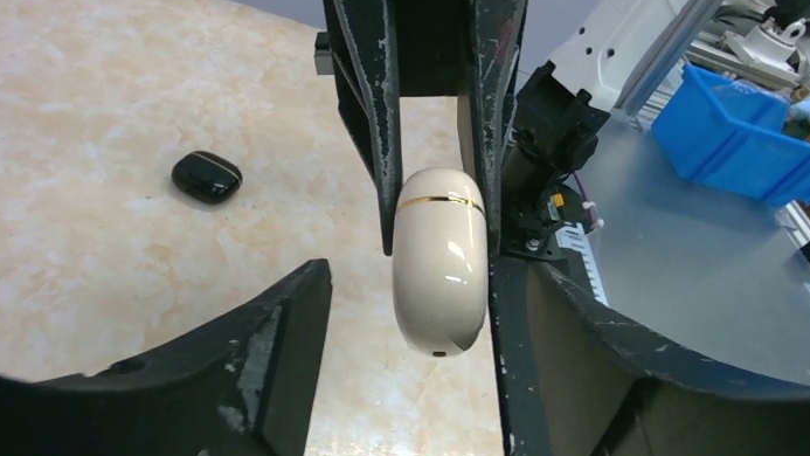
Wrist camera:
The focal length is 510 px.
Let's figure out how wide the small black case at (207, 178) is. I need it in cm.

5.4

